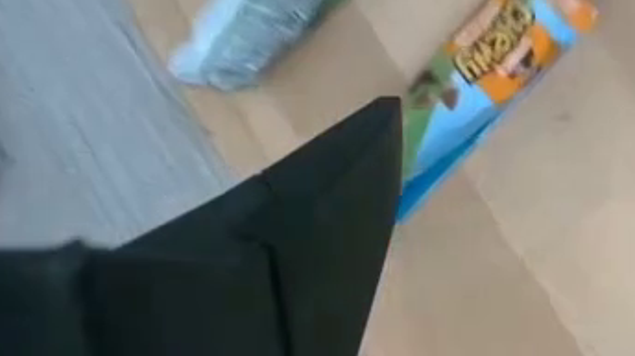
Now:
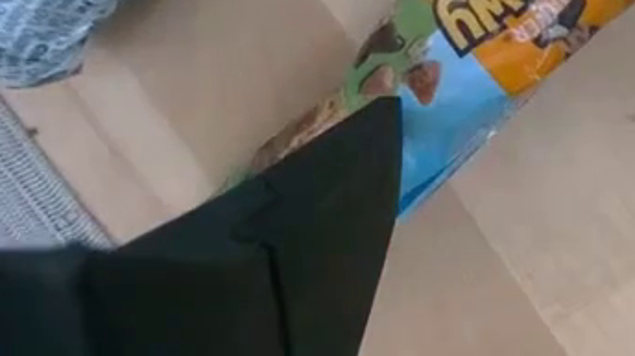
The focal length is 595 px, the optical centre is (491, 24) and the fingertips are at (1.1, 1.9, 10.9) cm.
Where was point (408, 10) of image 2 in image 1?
[439, 61]
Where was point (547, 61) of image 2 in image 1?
[516, 86]
